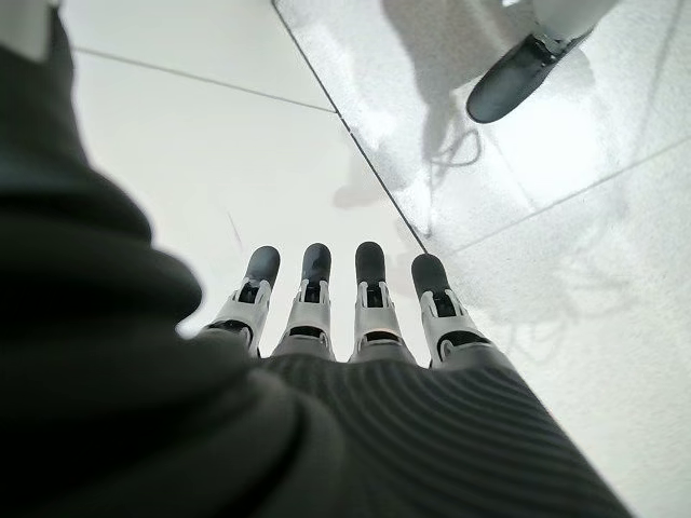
In this image, the depth of the spot at pixel column 303, row 225 is roughly 29.2 cm.
The spot at pixel column 605, row 222 lies at roughly 48.5 cm from the camera.
The camera depth at the pale tiled floor at column 216, row 140 is 26.1 cm.
The camera depth at the spot at pixel column 227, row 18 is 39.3 cm.
Weighing the spot at pixel column 477, row 92 against the spot at pixel column 310, row 17 for camera distance, the nearer is the spot at pixel column 477, row 92.
The spot at pixel column 652, row 214 appears at a camera distance of 46.3 cm.
Taking depth into account, the pale tiled floor at column 216, row 140 and the spot at pixel column 652, row 214 are 55.8 cm apart.
Straight-line distance, the spot at pixel column 310, row 17 to the spot at pixel column 303, row 225: 47.2 cm.
